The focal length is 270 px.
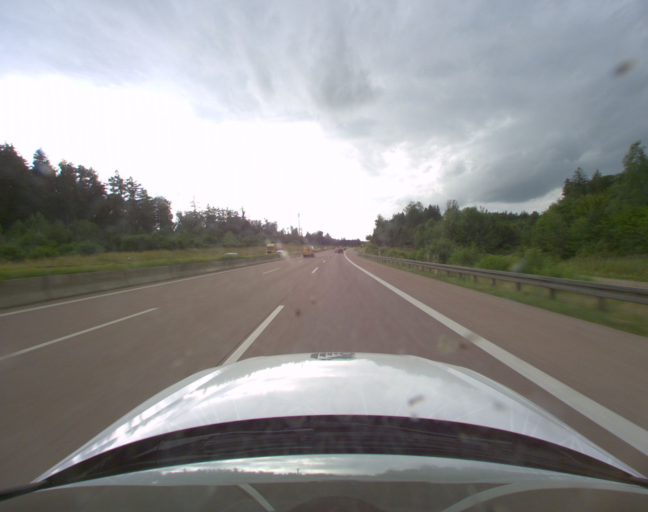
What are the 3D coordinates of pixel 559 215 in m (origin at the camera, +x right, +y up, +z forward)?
(33.21, 5.61, 37.72)

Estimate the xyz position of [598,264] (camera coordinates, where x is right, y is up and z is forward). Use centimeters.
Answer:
(3083, -86, 3011)

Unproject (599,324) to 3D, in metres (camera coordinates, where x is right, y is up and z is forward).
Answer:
(5.31, -1.31, 5.21)

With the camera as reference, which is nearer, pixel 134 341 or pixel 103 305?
pixel 134 341

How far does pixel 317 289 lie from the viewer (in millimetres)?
10660

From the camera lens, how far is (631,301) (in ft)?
18.4

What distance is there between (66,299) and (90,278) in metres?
1.88

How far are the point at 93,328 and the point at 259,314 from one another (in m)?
3.29

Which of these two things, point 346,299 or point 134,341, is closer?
point 134,341

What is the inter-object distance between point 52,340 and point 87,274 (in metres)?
7.77

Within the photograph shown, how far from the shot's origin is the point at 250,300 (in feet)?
28.2

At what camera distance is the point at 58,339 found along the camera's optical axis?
5.04m

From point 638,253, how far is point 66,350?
4368 centimetres

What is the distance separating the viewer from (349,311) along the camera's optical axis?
696cm

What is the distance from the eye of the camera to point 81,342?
189 inches

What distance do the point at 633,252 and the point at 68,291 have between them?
4727cm

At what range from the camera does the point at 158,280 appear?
15142mm

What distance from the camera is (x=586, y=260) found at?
109ft

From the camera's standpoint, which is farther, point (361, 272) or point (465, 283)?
point (361, 272)

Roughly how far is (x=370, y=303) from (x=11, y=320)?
879 centimetres

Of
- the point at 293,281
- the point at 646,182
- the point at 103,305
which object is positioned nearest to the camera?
the point at 103,305

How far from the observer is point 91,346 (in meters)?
4.60

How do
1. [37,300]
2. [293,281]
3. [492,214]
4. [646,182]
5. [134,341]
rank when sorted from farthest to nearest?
[492,214] > [646,182] > [293,281] > [37,300] > [134,341]
